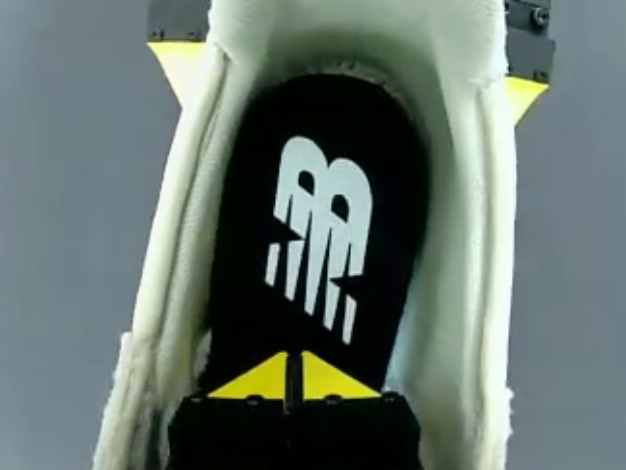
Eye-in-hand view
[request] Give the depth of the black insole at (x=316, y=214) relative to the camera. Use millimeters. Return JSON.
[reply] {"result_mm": 114}
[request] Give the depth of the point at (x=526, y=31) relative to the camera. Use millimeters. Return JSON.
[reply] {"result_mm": 90}
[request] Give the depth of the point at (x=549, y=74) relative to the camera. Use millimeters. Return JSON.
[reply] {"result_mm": 92}
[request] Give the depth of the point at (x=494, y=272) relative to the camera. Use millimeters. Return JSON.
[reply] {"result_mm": 68}
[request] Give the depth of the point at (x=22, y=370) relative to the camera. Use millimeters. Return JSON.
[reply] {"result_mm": 165}
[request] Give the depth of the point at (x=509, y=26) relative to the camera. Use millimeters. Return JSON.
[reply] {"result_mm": 90}
